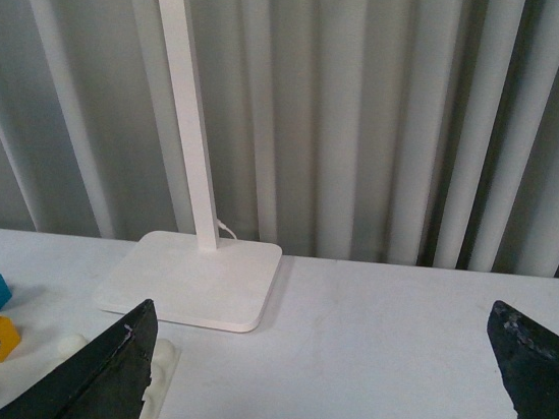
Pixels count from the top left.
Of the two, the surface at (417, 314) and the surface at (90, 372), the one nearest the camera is the surface at (90, 372).
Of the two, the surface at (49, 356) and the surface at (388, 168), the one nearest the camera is the surface at (49, 356).
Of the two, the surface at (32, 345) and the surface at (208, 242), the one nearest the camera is the surface at (32, 345).
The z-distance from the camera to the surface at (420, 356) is 41.5cm.
